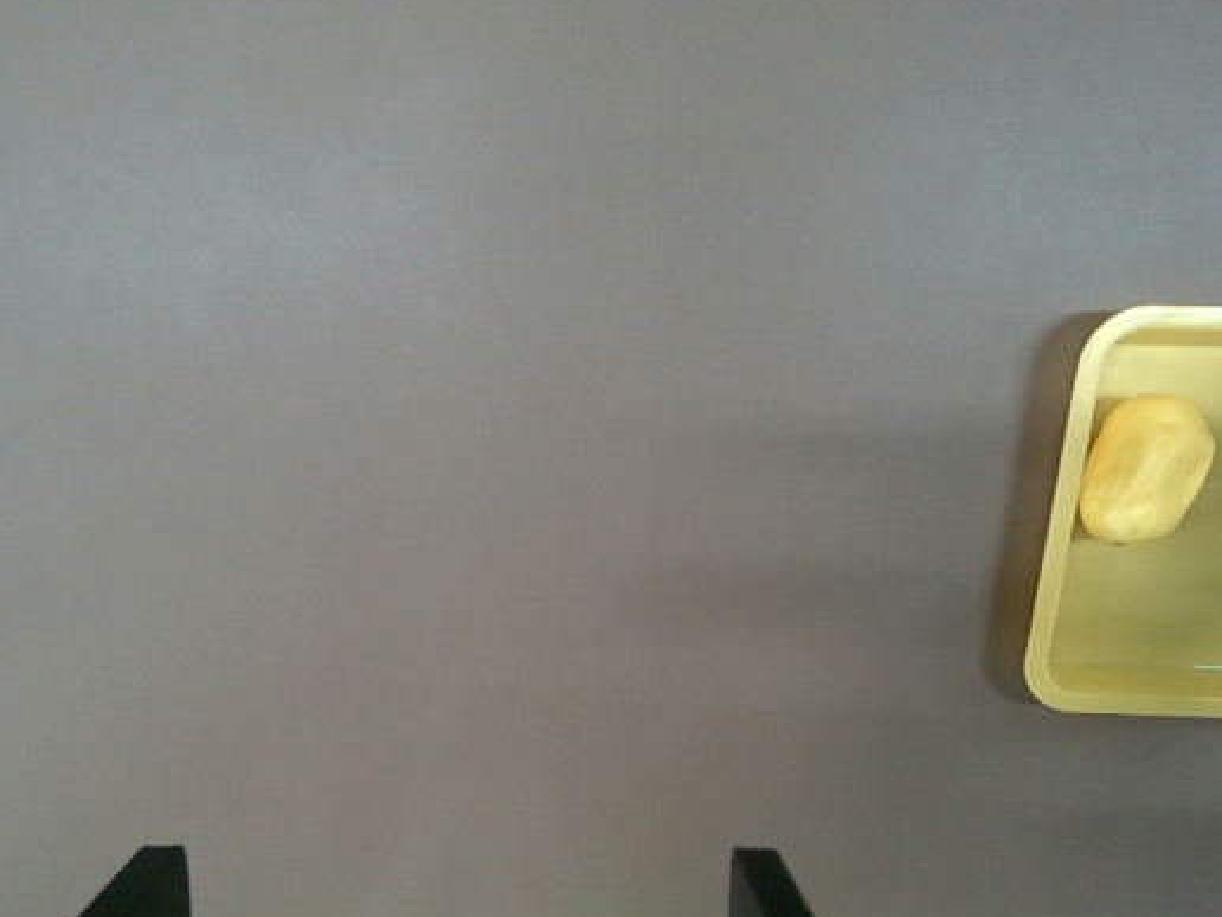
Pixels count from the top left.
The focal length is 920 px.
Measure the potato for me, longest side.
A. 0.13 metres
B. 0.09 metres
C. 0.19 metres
B
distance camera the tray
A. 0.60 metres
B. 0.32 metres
A
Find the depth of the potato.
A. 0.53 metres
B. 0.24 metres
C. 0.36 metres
A
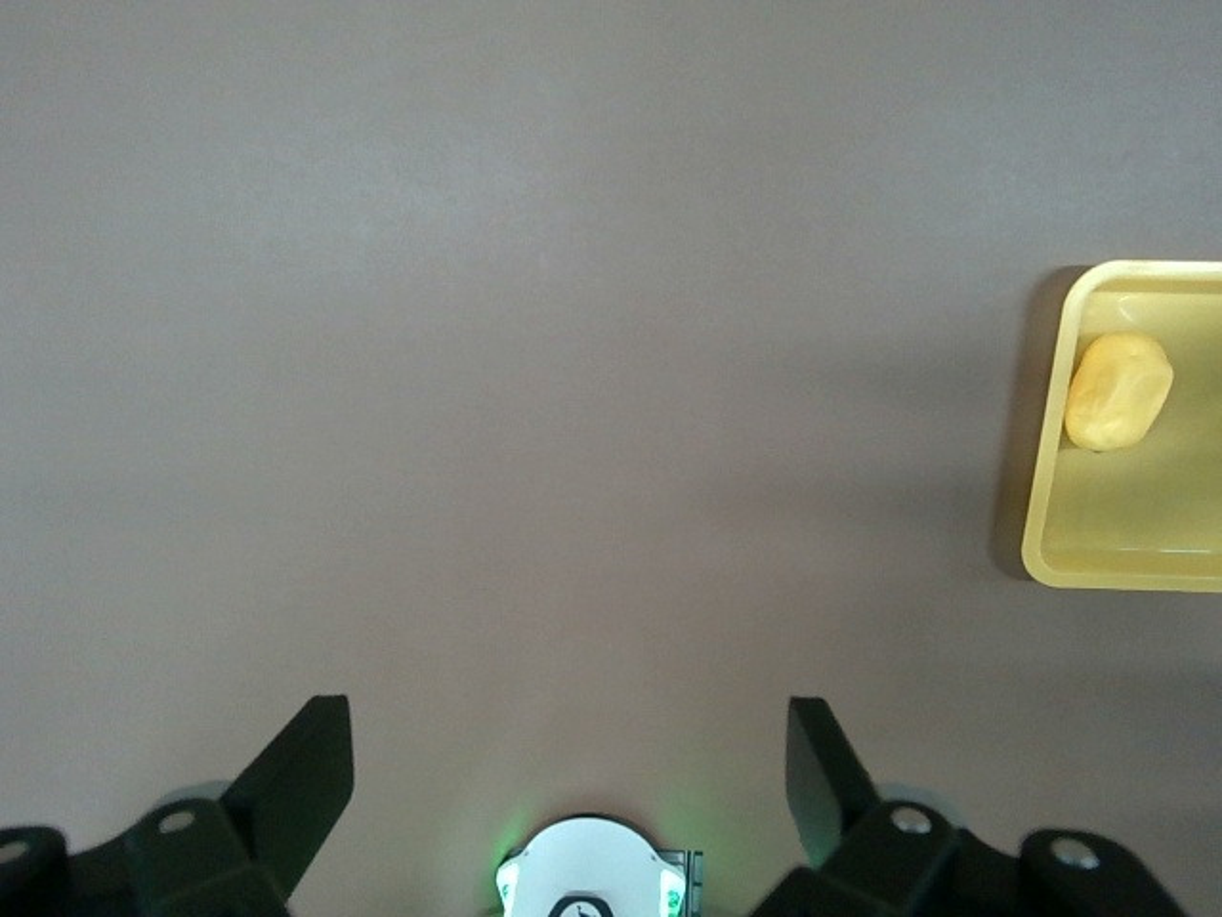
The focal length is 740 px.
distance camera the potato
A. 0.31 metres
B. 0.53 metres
B
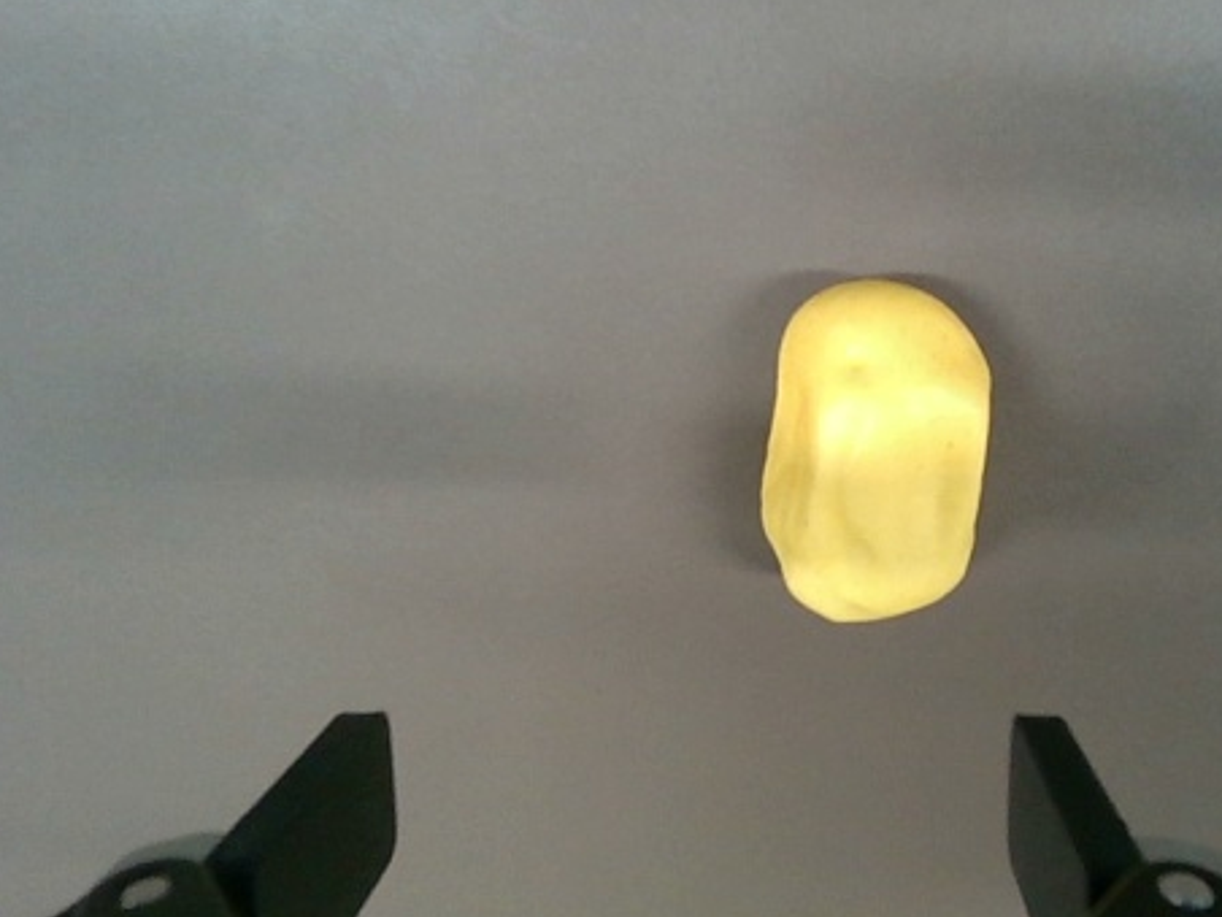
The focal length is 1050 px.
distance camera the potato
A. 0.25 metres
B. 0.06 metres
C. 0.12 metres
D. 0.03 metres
A
